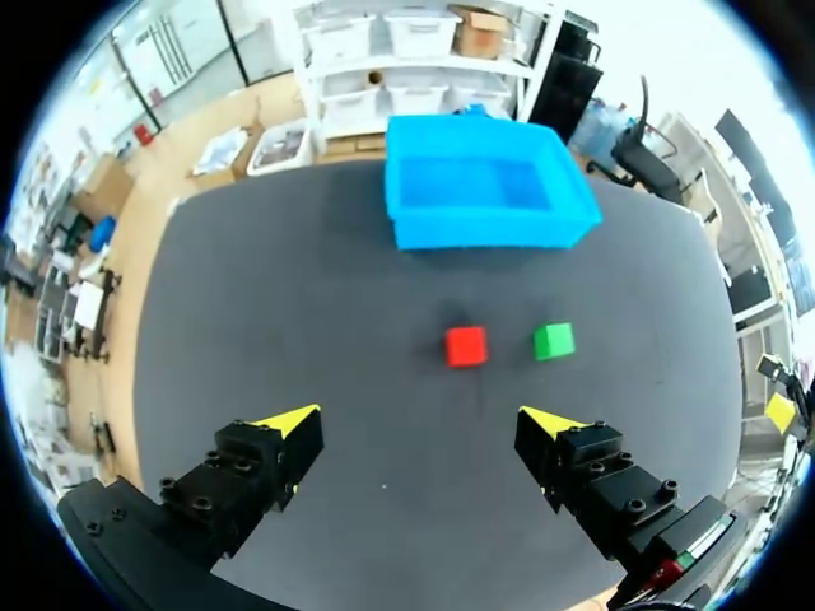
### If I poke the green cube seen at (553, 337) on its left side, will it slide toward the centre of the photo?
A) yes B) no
B)

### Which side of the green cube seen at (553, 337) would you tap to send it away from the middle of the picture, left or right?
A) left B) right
A)

